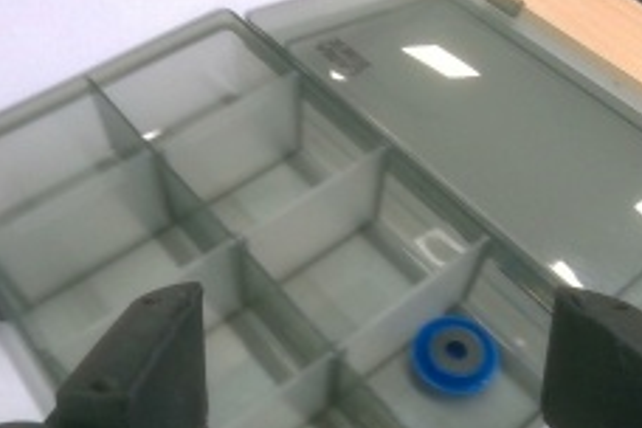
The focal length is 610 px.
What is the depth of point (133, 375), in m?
0.071
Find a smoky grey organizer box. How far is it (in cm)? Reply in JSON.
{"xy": [373, 195], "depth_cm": 22.7}
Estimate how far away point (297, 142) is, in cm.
25.8
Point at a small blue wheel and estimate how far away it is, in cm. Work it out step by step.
Pixel: (454, 356)
Endpoints: (412, 356), (496, 356)
Size in pixels = 496 − 412 = 84 px
Real size ≈ 2.9 cm
Distance = focal length × real size / size in pixels = 610 × 2.9 / 84 = 21.1 cm
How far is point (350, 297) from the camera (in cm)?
22.7
